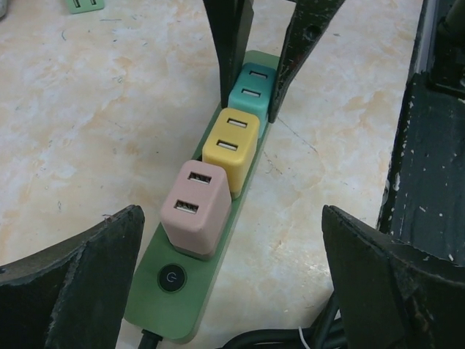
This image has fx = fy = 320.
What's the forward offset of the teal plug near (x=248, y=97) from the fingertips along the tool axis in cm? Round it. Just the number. 8
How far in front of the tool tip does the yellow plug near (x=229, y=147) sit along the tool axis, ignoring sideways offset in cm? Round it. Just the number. 5
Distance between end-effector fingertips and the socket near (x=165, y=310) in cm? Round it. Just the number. 8
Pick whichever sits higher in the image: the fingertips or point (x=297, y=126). point (x=297, y=126)
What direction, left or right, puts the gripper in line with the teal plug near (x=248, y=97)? right
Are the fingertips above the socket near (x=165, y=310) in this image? yes
